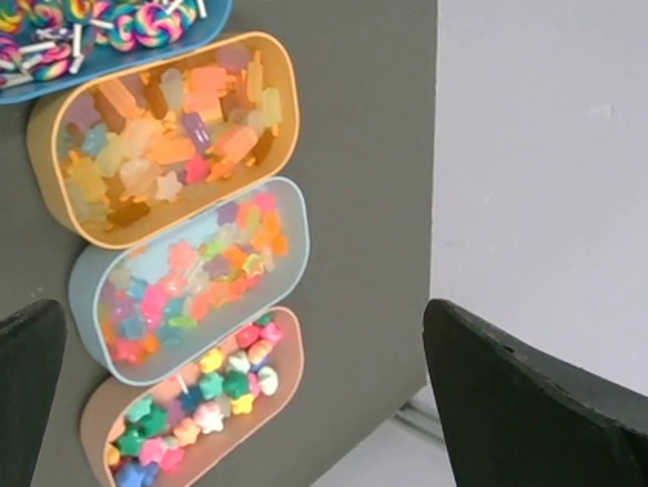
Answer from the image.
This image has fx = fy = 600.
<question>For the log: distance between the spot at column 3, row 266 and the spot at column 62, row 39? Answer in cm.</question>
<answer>13.7 centimetres</answer>
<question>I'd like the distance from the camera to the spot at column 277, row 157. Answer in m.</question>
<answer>0.444 metres</answer>
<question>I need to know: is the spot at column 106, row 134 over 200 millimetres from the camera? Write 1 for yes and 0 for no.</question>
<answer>1</answer>
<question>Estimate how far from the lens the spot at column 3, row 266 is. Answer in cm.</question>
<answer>33.9 centimetres</answer>
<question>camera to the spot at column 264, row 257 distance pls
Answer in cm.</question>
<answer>48.5 centimetres</answer>
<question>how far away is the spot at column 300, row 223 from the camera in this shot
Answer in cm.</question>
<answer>48.0 centimetres</answer>
